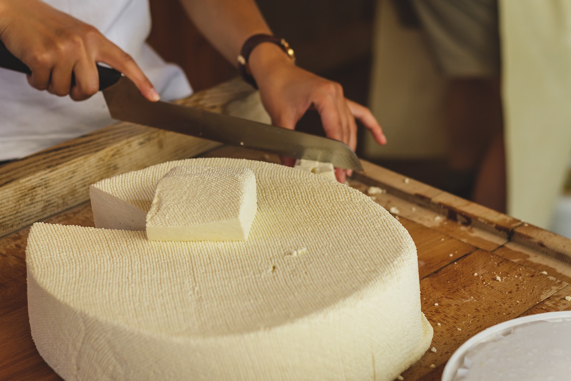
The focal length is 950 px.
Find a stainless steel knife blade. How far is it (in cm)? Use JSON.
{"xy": [224, 127], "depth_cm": 94.0}
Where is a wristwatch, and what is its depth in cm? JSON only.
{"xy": [250, 47], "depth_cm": 104.4}
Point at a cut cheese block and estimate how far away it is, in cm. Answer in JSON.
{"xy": [203, 204], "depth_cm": 75.9}
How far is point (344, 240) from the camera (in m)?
0.753
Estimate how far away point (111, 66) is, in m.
0.925
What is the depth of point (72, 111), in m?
1.034
